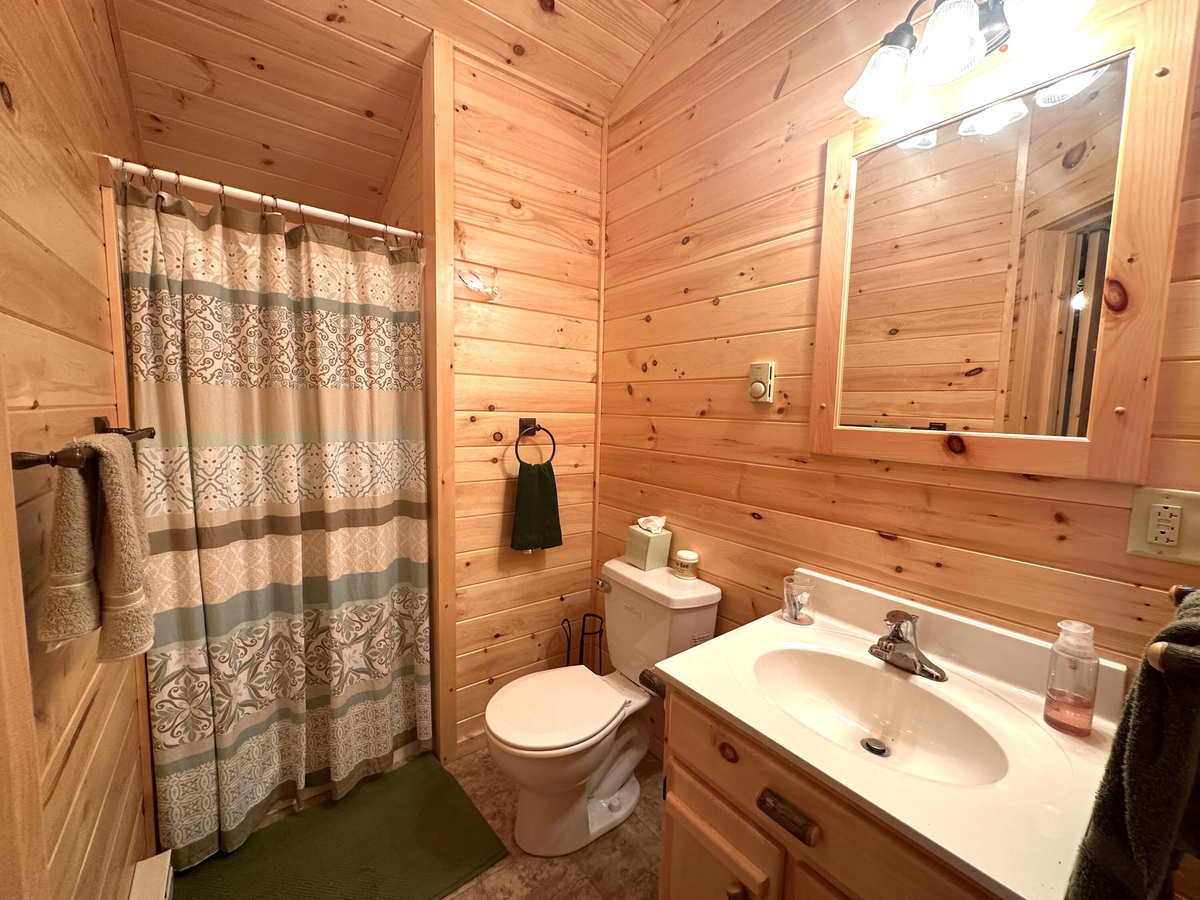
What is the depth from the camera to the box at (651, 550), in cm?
177.2
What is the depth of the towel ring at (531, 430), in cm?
188.0
